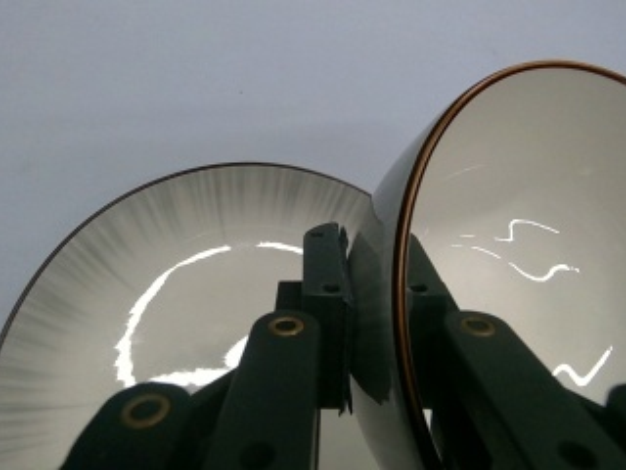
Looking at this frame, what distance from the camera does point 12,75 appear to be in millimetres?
209

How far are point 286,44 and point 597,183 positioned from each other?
0.734 ft

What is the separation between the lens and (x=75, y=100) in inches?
8.35

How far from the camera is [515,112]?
0.301 ft

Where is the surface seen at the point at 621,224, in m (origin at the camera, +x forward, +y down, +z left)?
(0.103, -0.003, -0.075)

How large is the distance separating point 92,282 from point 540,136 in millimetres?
154

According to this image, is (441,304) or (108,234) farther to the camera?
(108,234)

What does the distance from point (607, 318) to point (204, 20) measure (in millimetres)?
264

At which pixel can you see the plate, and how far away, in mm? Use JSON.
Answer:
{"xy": [141, 294], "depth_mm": 170}

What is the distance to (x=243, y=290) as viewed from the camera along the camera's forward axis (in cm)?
18.6

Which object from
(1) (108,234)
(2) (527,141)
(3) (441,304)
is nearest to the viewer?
(3) (441,304)

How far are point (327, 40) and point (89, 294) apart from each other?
0.22 metres

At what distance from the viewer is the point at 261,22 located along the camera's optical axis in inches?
10.97

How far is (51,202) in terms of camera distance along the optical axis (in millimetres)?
186

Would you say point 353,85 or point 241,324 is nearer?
point 241,324

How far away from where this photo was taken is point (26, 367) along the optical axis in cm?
13.6

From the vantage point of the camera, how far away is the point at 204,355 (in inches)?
6.73

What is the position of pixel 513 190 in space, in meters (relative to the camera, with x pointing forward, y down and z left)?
(0.105, -0.011, -0.050)
